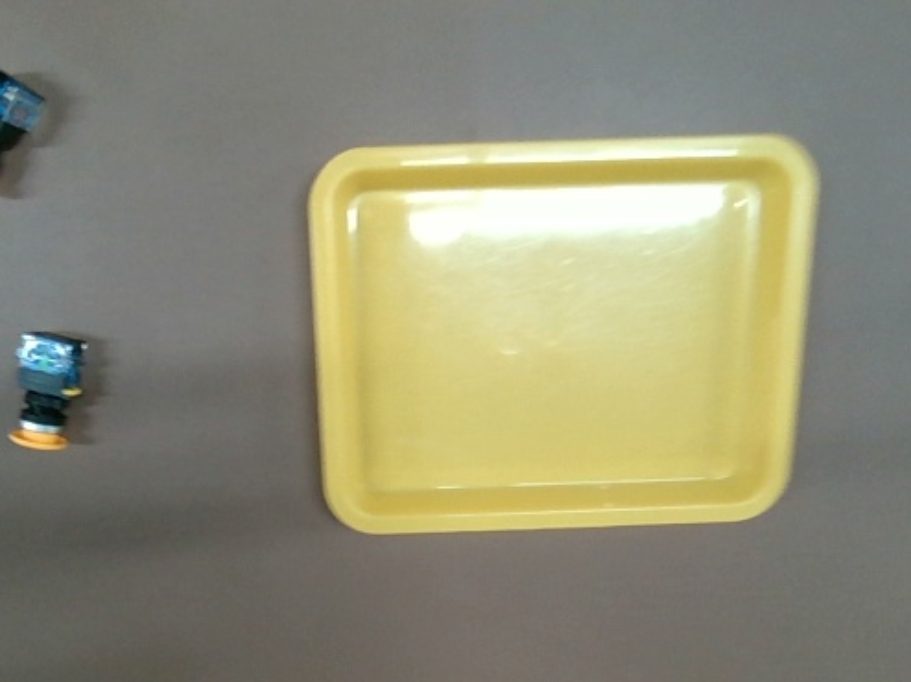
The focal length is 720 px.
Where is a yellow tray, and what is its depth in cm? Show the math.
Position in the image: (561, 517)
Edge pixels: (315, 343), (805, 325)
Apparent span = √((805 - 315)² + (343 - 325)²) = 490 px
True span ≈ 33.4 cm
Depth = focal length × true span / apparent span = 720 × 33.4 / 490 = 49.1 cm
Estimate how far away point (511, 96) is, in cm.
47.1
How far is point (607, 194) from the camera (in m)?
0.486
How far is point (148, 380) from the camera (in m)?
0.516
